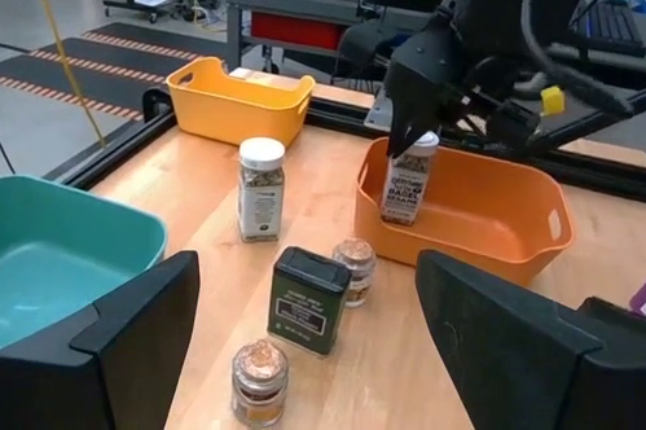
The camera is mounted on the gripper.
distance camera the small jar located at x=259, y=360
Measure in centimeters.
28.5 cm
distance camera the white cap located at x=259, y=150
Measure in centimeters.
41.1 cm
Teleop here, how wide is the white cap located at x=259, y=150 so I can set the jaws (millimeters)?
43 mm
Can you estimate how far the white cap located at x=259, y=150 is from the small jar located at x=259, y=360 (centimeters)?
20.2 cm
